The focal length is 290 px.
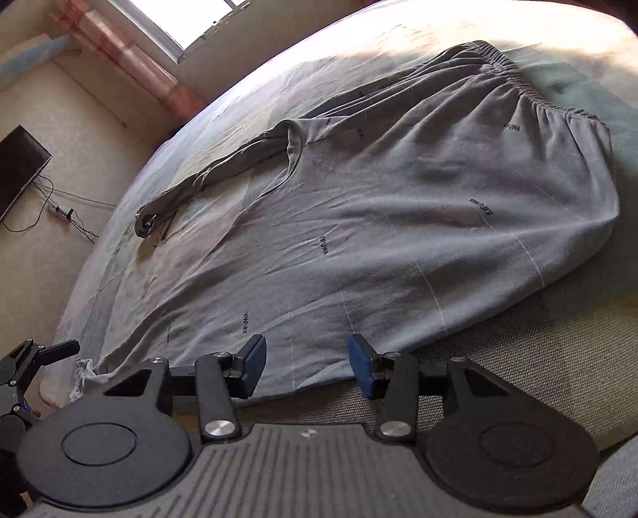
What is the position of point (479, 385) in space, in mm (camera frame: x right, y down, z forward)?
(51, 33, 73)

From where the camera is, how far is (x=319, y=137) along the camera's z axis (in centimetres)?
28.4

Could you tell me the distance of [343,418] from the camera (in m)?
0.14

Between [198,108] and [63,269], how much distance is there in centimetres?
175.8

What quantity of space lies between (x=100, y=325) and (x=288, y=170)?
485 mm

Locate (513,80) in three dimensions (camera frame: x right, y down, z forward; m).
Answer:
(0.173, -0.163, 0.165)

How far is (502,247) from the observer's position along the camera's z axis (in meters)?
0.13

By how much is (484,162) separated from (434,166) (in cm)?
3.9

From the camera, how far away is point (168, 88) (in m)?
2.02

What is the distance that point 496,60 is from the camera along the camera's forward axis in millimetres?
194

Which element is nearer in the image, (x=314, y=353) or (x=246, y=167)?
(x=314, y=353)

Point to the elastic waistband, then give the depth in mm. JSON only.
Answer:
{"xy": [514, 71], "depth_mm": 167}

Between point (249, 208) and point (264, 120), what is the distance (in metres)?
0.30

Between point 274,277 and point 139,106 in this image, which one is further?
point 139,106

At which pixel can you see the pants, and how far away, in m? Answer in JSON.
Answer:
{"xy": [379, 207], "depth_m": 0.206}

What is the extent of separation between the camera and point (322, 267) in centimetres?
20.9

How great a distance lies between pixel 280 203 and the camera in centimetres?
28.1

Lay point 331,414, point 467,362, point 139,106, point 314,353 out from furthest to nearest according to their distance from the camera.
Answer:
point 139,106
point 314,353
point 331,414
point 467,362

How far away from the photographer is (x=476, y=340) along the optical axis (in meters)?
0.12
